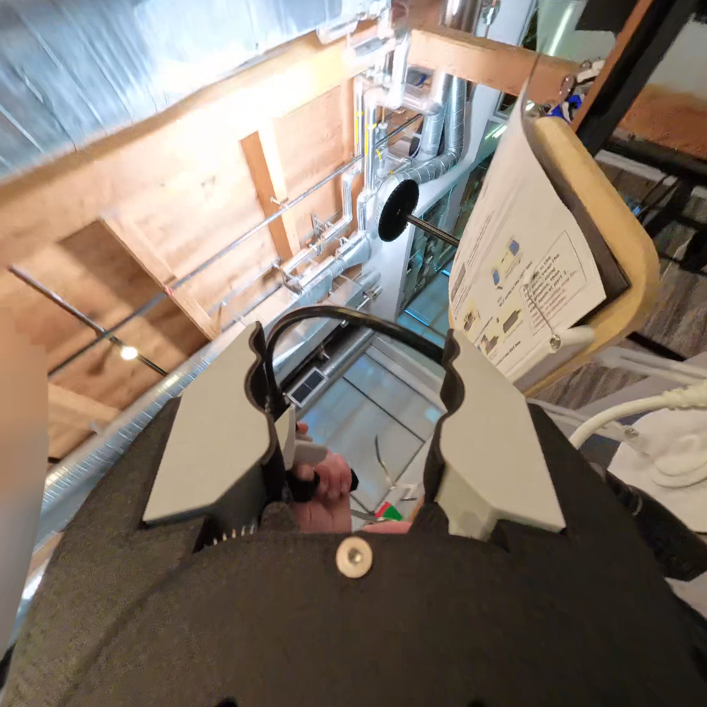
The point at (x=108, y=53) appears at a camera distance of 1082 millimetres.
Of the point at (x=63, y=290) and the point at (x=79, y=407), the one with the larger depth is the point at (x=79, y=407).
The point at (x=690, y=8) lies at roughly 835 millimetres from the camera.
